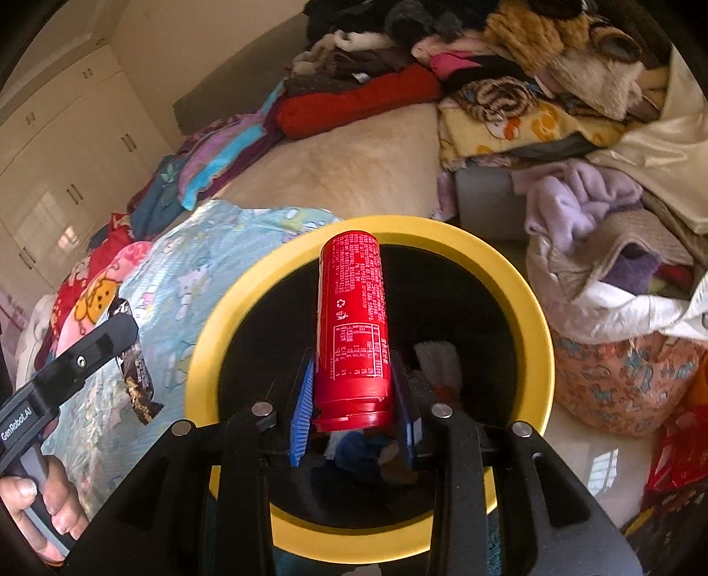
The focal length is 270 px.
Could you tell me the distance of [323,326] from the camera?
0.112 meters

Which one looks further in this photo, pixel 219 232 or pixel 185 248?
pixel 185 248

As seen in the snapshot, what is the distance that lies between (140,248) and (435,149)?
0.890m

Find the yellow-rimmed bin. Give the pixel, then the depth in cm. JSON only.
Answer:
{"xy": [522, 301], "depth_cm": 15.5}

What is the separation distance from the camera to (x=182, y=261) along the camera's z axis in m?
0.459

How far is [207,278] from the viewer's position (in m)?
0.364

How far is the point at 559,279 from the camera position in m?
0.293

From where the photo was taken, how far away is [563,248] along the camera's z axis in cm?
31.5

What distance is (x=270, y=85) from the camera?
1.196 metres

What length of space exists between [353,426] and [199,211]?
789 mm

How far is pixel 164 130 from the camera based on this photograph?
205.4 cm

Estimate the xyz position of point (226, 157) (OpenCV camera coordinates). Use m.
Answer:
(-0.396, -0.421, 0.720)

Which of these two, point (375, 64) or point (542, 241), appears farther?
point (375, 64)

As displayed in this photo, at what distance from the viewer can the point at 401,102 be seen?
0.628m

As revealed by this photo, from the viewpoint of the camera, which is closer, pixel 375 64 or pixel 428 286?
pixel 428 286

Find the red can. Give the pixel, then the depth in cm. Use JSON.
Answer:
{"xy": [354, 328], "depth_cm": 10.7}

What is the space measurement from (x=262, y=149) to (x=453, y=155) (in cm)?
60.9

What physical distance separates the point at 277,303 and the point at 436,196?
1.922 feet

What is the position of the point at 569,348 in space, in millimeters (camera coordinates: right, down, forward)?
(357, 94, 331)
